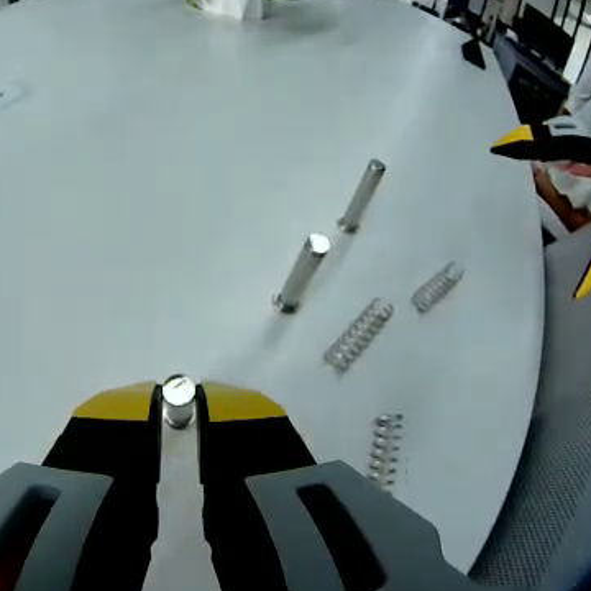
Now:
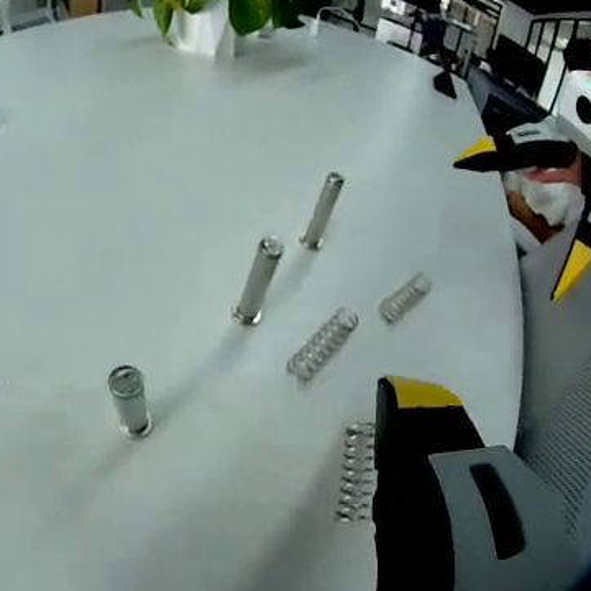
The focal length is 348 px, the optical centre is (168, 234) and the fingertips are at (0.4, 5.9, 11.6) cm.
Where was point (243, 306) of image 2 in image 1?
[284, 295]
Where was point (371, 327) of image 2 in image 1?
[404, 317]
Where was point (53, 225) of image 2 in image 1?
[87, 208]
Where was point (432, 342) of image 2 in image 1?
[460, 332]
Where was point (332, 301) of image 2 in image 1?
[367, 289]
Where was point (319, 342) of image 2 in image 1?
[355, 333]
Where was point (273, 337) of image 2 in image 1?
[311, 326]
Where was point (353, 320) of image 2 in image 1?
[388, 311]
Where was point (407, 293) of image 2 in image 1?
[440, 282]
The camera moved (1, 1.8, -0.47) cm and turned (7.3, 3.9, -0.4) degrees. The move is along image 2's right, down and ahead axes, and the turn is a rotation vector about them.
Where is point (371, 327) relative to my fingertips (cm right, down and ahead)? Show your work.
Same point in image 1: (404, 317)
Lens distortion: too large to triangulate
Depth ~ 18.7 cm
Right of the camera ~ 12.8 cm
Down from the camera ~ 5.9 cm
From the fingertips = (right, down, depth) - fingertips = (12.8, 5.9, 18.7) - (0.4, 5.9, 11.6) = (12.4, 0.0, 7.1) cm
Would closing now pinch that exact spot? no
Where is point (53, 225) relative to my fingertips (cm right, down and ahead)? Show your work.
Same point in image 1: (87, 208)
Lens distortion: small
With the camera's turn undone = (87, 208) rotated by (-7.3, -3.9, 0.4) degrees = (62, 252)
Parallax in y = 252 - 225 = 27 px
Pixels from centre = 252 - 234 = 18 px
Depth = (focal length * move down - pixels from centre * move ahead) / parallax = (348 * 1.8 - 18 * (-0.47)) / 27 = (626.4 - (-8.46)) / 27 = 634.86 / 27 = 23.5 cm
Right of the camera ~ -8.1 cm
Down from the camera ~ -0.6 cm
From the fingertips = (right, down, depth) - fingertips = (-8.1, -0.6, 23.5) - (0.4, 5.9, 11.6) = (-8.5, -6.5, 11.9) cm
Would closing now pinch that exact spot? no
